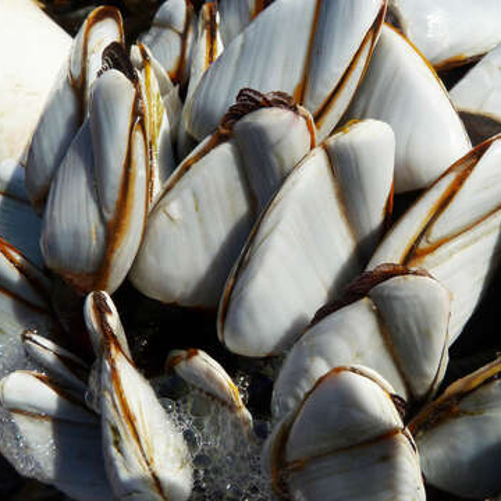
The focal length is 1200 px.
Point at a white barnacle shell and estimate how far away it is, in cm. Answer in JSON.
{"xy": [309, 240], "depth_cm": 16.0}
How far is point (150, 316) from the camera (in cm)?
17.6
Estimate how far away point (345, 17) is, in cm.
16.5
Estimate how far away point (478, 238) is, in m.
0.16
